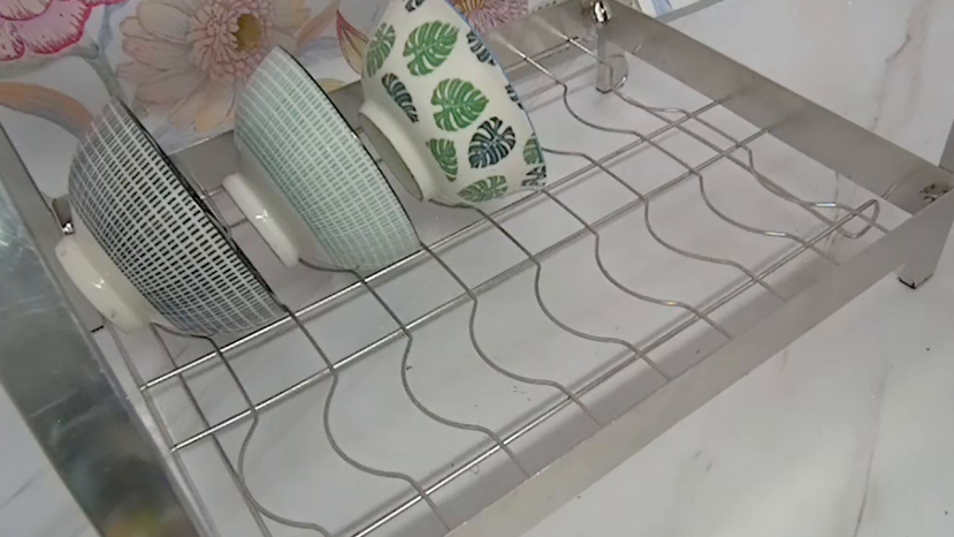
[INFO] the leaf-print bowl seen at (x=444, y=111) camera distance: 368 millimetres.
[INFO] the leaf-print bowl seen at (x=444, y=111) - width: 66 millimetres.
